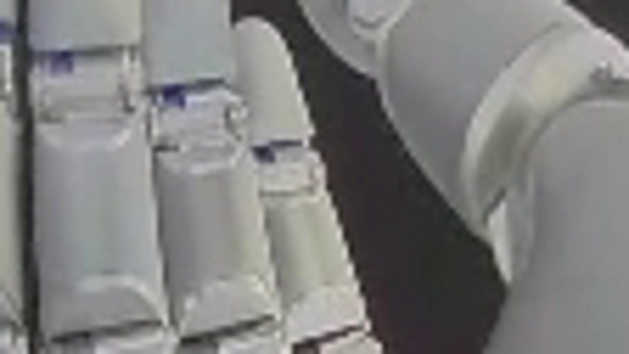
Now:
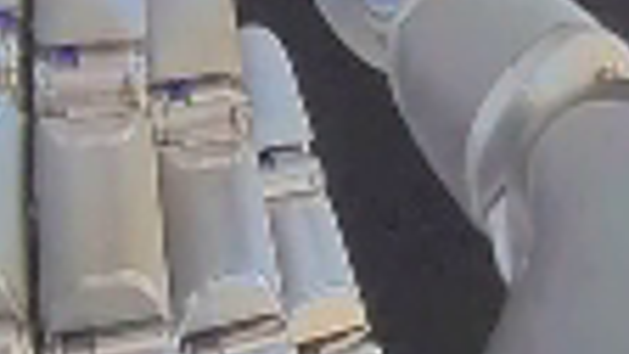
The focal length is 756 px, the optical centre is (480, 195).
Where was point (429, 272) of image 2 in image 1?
[433, 322]
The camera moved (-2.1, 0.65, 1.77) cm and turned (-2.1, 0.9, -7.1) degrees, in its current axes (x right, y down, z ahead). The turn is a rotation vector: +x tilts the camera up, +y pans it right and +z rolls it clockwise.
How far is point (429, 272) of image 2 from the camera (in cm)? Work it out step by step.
Same point in image 1: (433, 322)
Lens distortion: too large to triangulate
Estimated depth ≈ 78.9 cm
